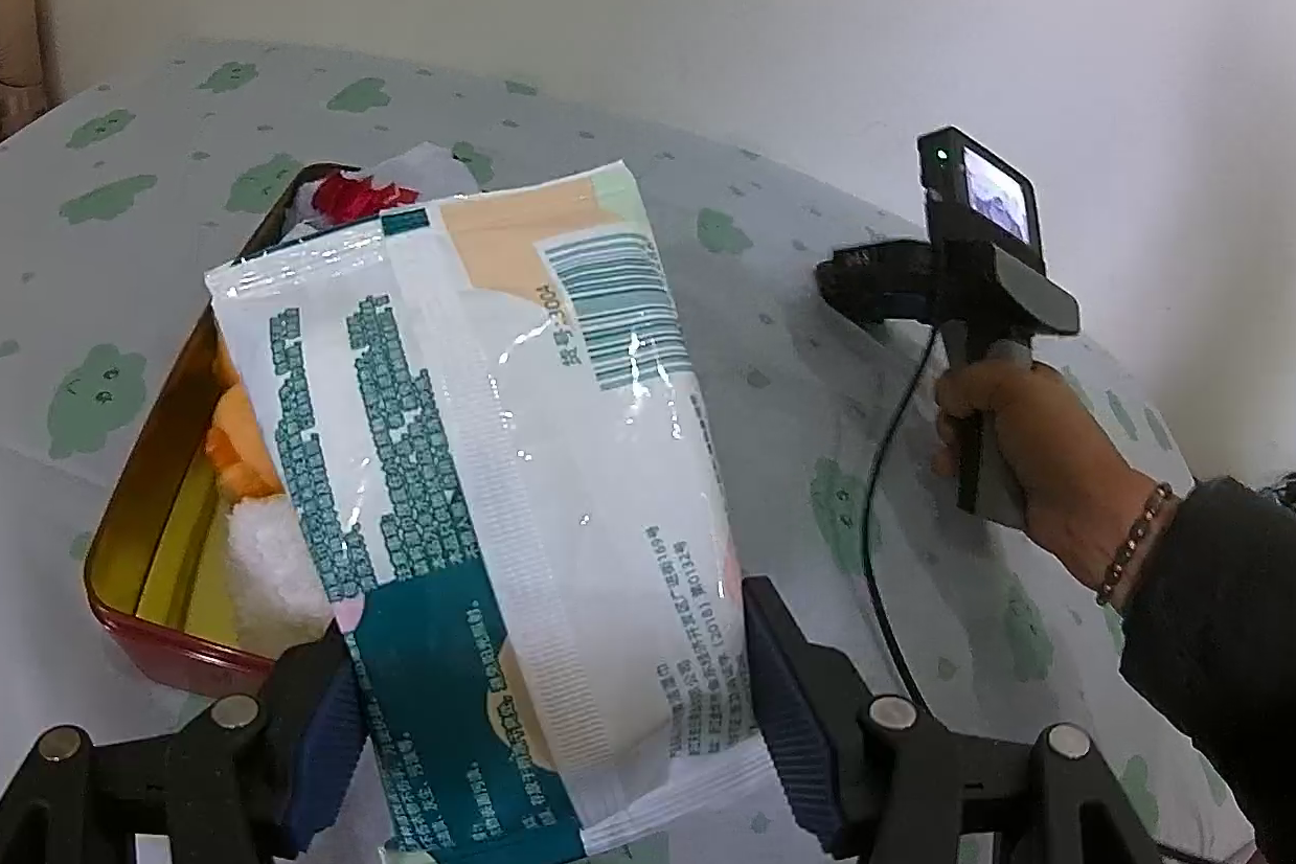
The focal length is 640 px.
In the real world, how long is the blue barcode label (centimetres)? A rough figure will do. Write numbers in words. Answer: three centimetres
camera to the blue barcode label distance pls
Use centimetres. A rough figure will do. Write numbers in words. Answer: eleven centimetres
